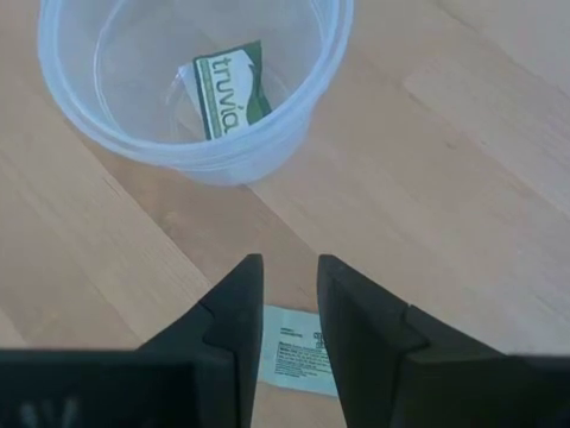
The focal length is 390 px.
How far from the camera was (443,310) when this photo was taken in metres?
0.188

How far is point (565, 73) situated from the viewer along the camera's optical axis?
0.207 m

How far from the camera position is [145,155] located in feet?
0.395

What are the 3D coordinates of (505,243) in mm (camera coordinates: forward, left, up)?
(193, -104, -14)

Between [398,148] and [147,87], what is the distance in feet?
0.443

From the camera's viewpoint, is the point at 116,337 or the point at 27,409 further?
the point at 116,337

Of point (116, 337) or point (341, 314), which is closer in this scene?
point (341, 314)

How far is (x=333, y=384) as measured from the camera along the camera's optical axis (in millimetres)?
184

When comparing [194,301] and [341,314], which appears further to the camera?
[194,301]

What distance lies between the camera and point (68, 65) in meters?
0.129

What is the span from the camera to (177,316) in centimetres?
19.2

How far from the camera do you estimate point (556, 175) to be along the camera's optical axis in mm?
198

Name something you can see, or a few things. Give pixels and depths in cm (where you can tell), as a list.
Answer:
- green Truvia sachet [229, 95]: 20.5 cm
- round clear cup [194, 156]

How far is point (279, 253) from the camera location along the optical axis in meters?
0.196

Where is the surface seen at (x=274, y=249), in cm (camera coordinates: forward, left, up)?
(19.6, 0.6, -1.8)

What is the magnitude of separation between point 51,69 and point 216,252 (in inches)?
4.33

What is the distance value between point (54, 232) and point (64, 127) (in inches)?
2.43

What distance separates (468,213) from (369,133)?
0.203 feet
